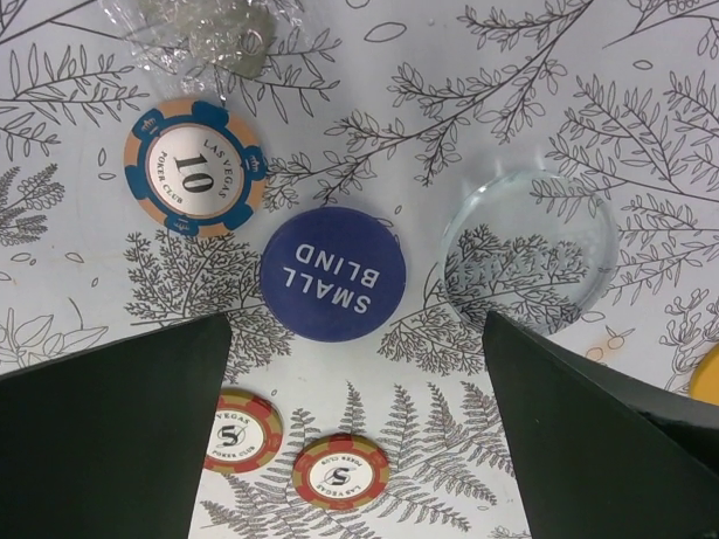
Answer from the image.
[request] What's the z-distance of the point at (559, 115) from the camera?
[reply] 136 millimetres
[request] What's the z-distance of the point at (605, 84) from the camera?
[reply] 133 millimetres
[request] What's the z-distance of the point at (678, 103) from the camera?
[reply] 137 millimetres
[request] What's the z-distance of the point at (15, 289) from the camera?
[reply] 147 millimetres
